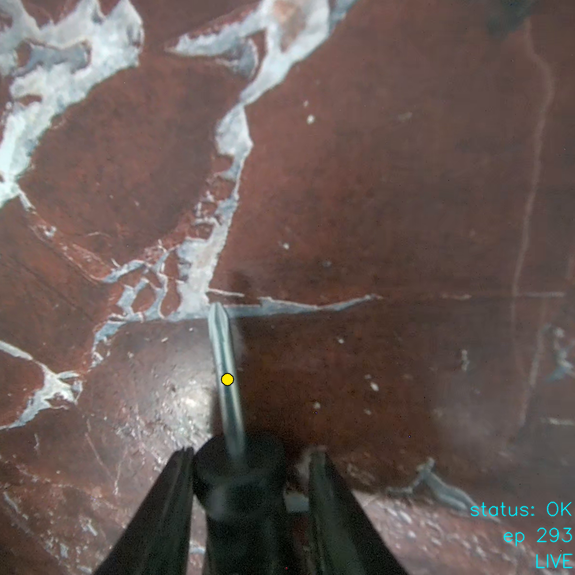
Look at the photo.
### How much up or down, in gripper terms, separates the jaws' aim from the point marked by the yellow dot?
up by 2.7 centimetres

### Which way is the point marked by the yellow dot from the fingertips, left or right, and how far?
left by 0.6 centimetres

